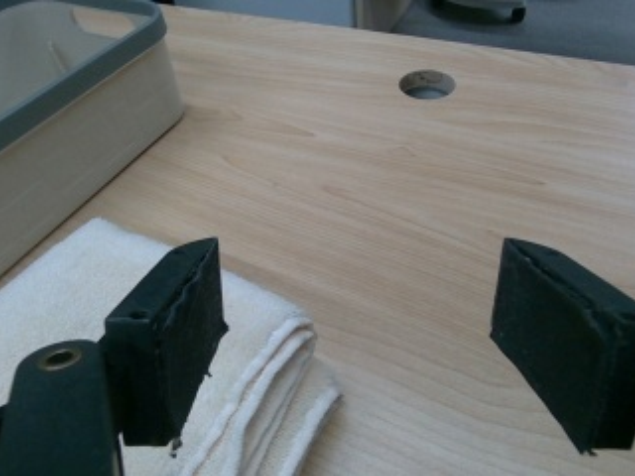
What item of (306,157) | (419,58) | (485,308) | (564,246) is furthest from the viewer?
(419,58)

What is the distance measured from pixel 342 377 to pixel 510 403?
8.1cm

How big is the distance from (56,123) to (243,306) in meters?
0.192

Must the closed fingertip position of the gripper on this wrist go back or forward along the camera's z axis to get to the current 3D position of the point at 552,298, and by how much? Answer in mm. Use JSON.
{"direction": "back", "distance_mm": 35}

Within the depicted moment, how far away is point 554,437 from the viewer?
19.1 centimetres

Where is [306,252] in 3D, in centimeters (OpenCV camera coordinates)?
(-0.7, 0.9, 27.4)

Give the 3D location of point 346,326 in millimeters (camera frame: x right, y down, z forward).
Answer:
(16, 49, 238)

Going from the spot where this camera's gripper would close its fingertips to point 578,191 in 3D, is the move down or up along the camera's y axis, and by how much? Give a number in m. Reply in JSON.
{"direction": "up", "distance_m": 0.038}

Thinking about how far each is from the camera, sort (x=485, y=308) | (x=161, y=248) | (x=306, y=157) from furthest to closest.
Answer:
(x=306, y=157), (x=485, y=308), (x=161, y=248)

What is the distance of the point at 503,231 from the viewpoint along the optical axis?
27.0 centimetres

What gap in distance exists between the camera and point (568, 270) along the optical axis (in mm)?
80

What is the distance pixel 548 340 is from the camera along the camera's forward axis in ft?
0.261

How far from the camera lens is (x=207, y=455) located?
16.4 cm

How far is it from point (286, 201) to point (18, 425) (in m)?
0.259

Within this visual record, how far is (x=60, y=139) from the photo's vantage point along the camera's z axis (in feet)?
0.929

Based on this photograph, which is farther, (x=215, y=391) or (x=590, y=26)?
(x=590, y=26)

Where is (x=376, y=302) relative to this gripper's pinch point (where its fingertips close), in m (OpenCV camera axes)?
(0.024, 0.030, 0.133)

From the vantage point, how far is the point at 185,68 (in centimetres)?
45.0

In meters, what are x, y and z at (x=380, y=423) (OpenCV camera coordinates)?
(0.029, 0.087, 0.203)

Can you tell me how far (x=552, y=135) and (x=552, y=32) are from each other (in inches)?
60.73

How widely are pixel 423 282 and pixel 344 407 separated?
8.6 centimetres

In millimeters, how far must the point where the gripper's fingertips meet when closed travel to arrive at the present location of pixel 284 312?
79

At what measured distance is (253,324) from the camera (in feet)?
0.597

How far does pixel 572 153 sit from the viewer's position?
1.017 ft

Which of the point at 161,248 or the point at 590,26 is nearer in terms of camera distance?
the point at 161,248

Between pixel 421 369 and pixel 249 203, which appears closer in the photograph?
pixel 421 369

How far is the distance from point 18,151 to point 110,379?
10.13 inches
